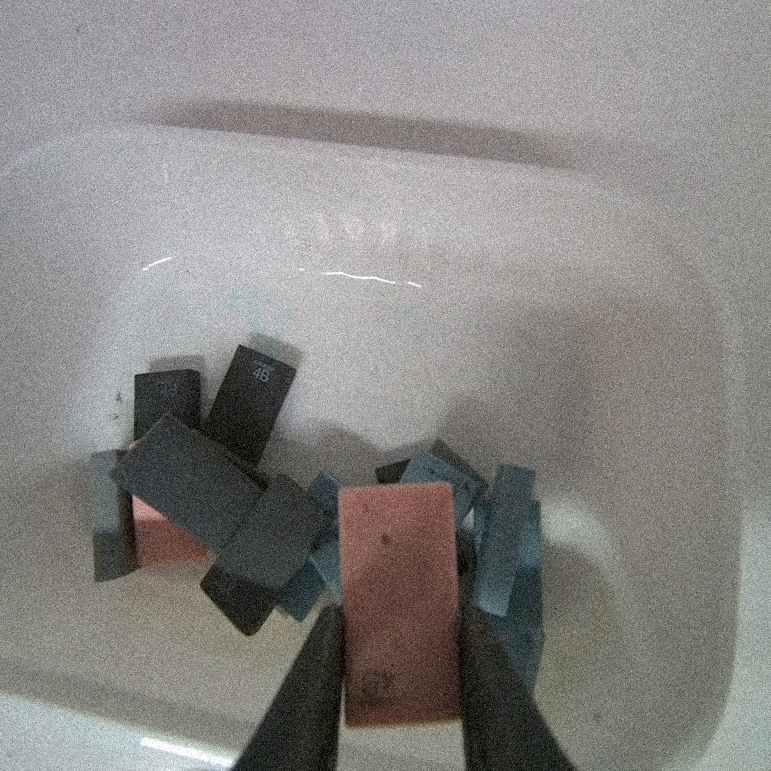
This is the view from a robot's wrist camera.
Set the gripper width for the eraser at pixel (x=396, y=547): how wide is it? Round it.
1 inch.

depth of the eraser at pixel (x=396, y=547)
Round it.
4 inches.

